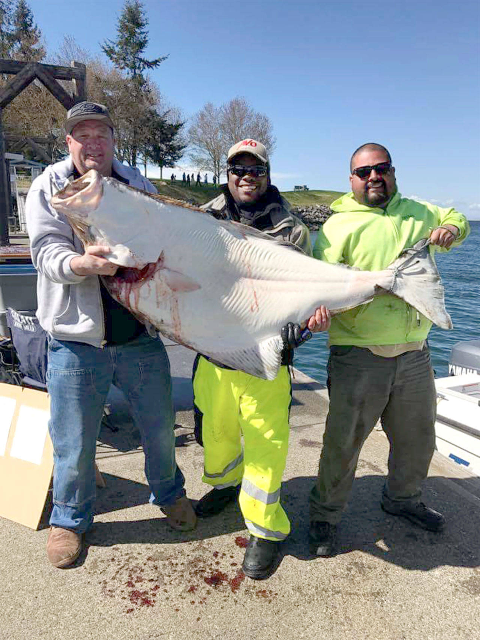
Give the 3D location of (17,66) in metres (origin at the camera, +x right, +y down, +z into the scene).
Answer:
(-2.86, -3.26, 5.98)

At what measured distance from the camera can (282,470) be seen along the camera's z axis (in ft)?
8.42

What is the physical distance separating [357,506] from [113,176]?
2573 millimetres

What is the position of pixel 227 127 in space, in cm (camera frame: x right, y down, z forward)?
(-126, -1876, 4528)

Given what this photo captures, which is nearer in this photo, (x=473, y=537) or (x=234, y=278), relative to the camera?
(x=234, y=278)

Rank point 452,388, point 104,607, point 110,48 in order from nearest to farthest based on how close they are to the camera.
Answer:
point 104,607, point 452,388, point 110,48

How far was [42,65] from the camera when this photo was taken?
19.0ft

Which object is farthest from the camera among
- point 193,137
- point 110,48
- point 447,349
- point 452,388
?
point 193,137

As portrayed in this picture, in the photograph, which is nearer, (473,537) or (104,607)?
(104,607)

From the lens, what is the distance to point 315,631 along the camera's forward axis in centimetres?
212

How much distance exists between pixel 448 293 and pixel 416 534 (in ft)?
59.8

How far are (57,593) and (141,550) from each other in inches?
18.9

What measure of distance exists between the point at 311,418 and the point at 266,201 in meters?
2.44

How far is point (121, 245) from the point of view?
80.0 inches

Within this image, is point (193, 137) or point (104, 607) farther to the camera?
point (193, 137)

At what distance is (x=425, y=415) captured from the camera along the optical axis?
2.76 meters

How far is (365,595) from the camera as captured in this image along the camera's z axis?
2336 millimetres

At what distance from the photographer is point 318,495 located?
282 cm

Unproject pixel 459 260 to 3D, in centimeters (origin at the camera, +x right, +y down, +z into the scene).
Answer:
(1571, -430, 3334)

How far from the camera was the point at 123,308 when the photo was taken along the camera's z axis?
2.51m

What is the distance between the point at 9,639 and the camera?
6.67 feet

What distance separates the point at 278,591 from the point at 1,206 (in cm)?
669

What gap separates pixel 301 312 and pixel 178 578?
1.52m
